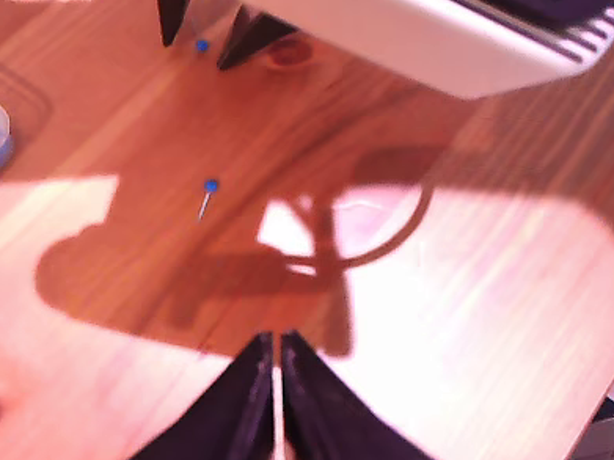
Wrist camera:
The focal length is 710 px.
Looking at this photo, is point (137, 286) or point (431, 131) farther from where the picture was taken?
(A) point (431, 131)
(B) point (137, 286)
(A) point (431, 131)
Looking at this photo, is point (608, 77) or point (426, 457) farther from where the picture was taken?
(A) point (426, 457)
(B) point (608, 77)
(B) point (608, 77)
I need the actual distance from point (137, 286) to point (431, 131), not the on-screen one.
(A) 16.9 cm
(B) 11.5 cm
(B) 11.5 cm
